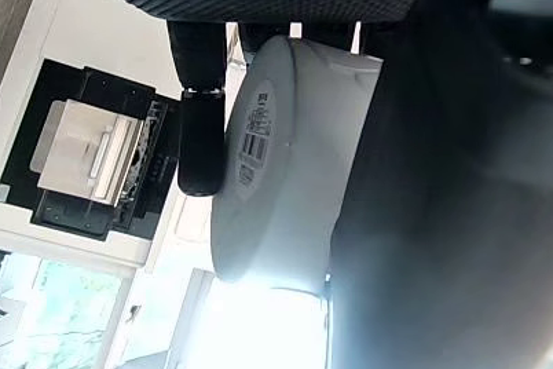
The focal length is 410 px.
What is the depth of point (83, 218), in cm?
126.7
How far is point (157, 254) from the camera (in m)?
1.553
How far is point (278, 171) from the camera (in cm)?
9.8
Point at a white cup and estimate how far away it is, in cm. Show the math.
Location: (296, 154)
Endpoints: (255, 285), (318, 43)
Size in the image = sqrt((318 - 255)**2 + (285 - 43)**2) = 250 px
True size ~ 6.4 cm
Depth = focal length * true size / size in the image = 410 * 6.4 / 250 = 10.5 cm
